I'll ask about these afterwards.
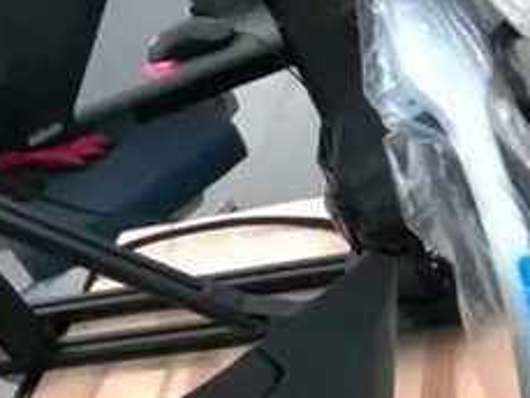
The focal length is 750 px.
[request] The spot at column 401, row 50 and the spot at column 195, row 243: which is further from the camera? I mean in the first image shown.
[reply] The spot at column 195, row 243.
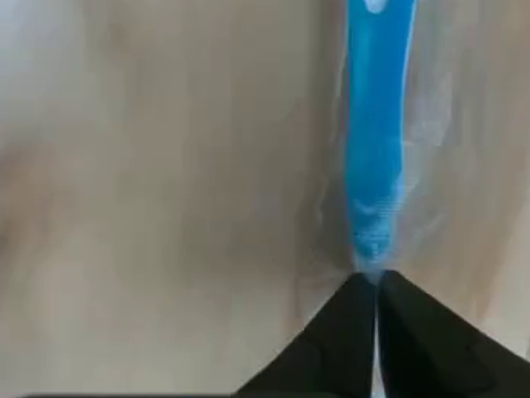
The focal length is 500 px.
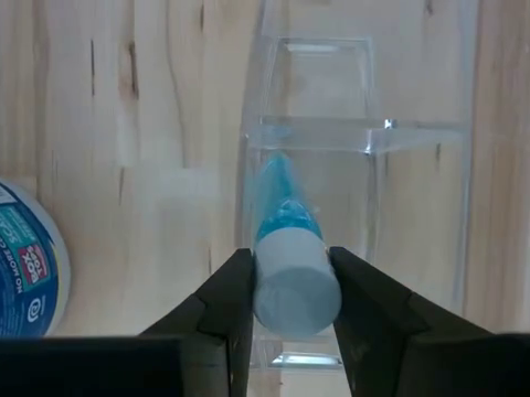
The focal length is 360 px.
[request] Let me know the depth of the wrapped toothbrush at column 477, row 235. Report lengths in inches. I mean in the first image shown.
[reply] Roughly 4.0 inches.
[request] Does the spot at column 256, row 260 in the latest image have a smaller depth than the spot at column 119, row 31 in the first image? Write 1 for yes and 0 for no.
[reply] 1
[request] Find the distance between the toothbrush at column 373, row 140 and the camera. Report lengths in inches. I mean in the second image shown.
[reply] Roughly 4.0 inches.
